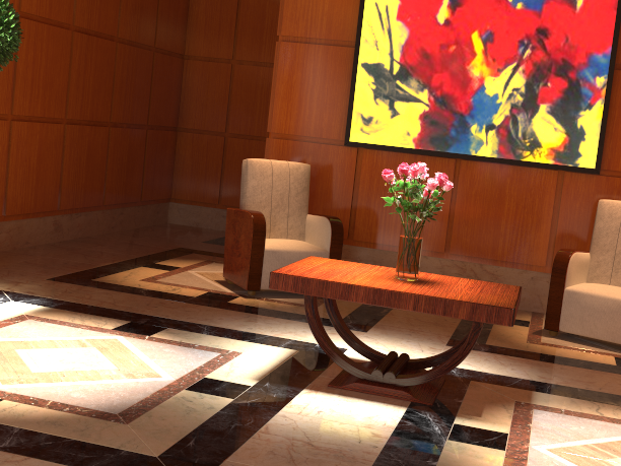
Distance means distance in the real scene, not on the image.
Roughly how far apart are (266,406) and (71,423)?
0.87 meters

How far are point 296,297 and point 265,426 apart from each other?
289 cm

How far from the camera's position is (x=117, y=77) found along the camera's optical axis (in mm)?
8578

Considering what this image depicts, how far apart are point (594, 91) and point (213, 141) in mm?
4565

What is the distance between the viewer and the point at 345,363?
4.42 metres

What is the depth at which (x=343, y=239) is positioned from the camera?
22.0 ft

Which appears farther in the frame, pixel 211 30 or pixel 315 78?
pixel 211 30

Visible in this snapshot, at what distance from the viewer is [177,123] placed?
10036 millimetres

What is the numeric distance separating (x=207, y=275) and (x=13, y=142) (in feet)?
6.08

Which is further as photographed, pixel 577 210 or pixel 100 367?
pixel 577 210

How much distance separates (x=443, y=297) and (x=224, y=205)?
20.1 feet

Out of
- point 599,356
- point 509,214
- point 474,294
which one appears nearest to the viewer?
point 474,294

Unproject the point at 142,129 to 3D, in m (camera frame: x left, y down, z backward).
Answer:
(1.72, -1.06, -9.24)

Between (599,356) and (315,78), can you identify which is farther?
(315,78)

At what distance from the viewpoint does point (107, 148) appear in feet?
28.2

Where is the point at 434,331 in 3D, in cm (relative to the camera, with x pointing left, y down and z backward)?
(-82, 65, -594)

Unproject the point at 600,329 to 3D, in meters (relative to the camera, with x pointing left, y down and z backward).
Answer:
(-1.93, 0.64, -5.96)

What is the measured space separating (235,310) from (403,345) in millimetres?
1182

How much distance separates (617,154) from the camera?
676cm

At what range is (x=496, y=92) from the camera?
22.6ft

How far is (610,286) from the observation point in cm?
611

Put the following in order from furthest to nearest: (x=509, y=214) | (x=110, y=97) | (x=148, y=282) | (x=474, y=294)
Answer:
(x=110, y=97)
(x=509, y=214)
(x=148, y=282)
(x=474, y=294)

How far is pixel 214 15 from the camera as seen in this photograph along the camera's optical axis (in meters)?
9.83
